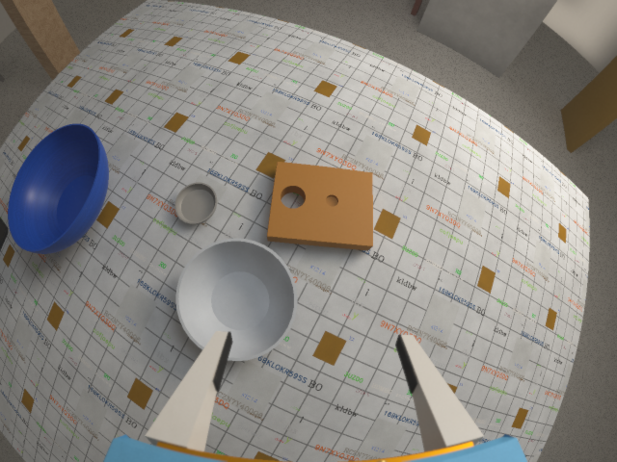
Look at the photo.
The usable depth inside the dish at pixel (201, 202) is 0.8 centimetres.
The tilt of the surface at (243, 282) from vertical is 90 degrees.
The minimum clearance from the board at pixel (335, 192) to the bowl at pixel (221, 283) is 2.0 centimetres.
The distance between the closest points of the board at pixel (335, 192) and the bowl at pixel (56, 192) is 20.0 centimetres.
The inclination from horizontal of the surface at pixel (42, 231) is 46 degrees.
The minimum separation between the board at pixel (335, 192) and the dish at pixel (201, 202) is 6.4 centimetres.
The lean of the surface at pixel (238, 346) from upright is 35 degrees.
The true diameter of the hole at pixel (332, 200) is 1.4 centimetres.
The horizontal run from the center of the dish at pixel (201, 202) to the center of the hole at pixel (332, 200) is 15.8 centimetres.
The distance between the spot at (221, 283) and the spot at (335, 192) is 16.3 centimetres.
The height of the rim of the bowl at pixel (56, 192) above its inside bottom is 6.8 centimetres.
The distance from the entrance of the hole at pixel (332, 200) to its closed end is 0.4 centimetres.
